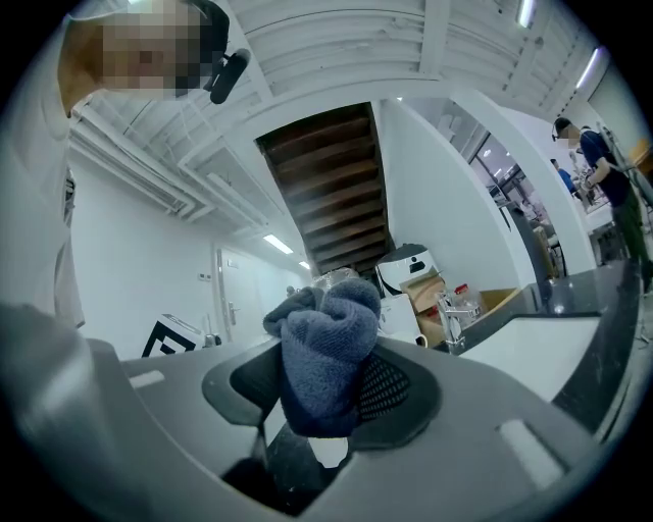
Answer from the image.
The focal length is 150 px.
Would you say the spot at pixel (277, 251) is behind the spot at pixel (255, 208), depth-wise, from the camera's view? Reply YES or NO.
YES.
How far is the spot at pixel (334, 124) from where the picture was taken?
1.30 m.
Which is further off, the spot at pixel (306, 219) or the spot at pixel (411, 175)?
The spot at pixel (306, 219).
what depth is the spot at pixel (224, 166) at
1.49 m.
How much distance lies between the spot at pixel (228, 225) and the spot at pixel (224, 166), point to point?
1.15 m.
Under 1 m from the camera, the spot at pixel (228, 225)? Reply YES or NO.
NO.
